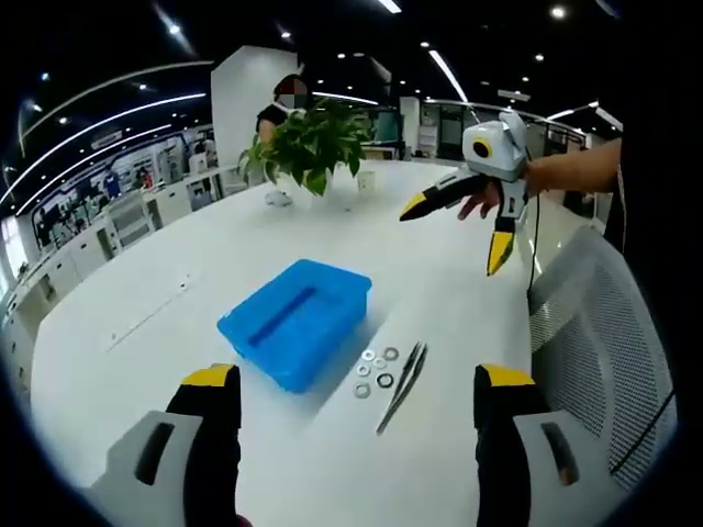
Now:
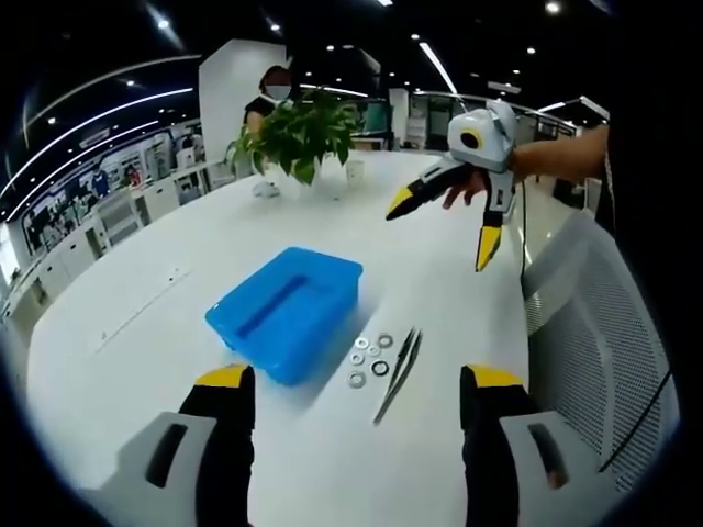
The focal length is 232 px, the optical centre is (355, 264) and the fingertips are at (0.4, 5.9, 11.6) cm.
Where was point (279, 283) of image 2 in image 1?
[290, 294]
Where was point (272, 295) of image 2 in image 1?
[284, 306]
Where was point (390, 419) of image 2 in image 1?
[394, 428]
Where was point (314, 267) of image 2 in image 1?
[325, 279]
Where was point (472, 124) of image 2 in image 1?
[484, 134]
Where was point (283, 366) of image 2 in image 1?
[293, 374]
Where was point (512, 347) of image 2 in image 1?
[519, 360]
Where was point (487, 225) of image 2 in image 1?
[499, 230]
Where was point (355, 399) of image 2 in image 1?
[360, 408]
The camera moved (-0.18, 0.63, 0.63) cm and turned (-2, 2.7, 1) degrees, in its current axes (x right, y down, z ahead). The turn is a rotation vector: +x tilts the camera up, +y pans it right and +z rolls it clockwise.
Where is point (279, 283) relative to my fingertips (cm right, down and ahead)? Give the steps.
In image 1: (290, 294)
Lens distortion: small
Corrected for the turn = (290, 294) rotated by (2, -2.7, -1) degrees = (279, 287)
Shift in y = 287 - 283 = 4 px, too small to triangulate
Depth ~ 31.9 cm
Right of the camera ~ -10.8 cm
Down from the camera ~ 2.7 cm
From the fingertips = (right, down, depth) - fingertips = (-10.8, 2.7, 31.9) - (0.4, 5.9, 11.6) = (-11.2, -3.2, 20.3) cm
Is that point where the fingertips would close? no
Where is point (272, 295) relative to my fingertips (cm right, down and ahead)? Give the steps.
In image 1: (284, 306)
Lens distortion: small
Corrected for the turn = (284, 306) rotated by (2, -2.7, -1) degrees = (273, 300)
Shift in y = 300 - 295 = 5 px, too small to triangulate
Depth ~ 30.9 cm
Right of the camera ~ -11.5 cm
Down from the camera ~ 4.3 cm
From the fingertips = (right, down, depth) - fingertips = (-11.5, 4.3, 30.9) - (0.4, 5.9, 11.6) = (-11.9, -1.6, 19.3) cm
Is that point where the fingertips would close? no
